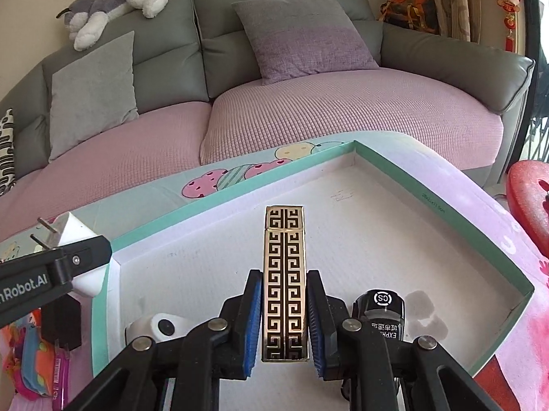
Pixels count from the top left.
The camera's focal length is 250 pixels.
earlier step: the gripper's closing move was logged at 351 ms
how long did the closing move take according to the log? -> the closing move was logged at 351 ms.
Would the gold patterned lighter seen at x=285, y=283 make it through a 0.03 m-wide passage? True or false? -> true
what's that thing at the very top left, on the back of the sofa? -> it's a grey and white plush toy.
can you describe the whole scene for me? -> a black gripper is holding a gold and black patterned object over a white tray with a teal rim, which sits on a table with a colorful cover. a small black bottle and a white object are in the tray. behind the table there's a grey sofa with pink seat covers, some cushions and a plush toy.
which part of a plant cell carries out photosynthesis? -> the chloroplast
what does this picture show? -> a robot gripper holding a gold and black patterned item above a tray in a living room.
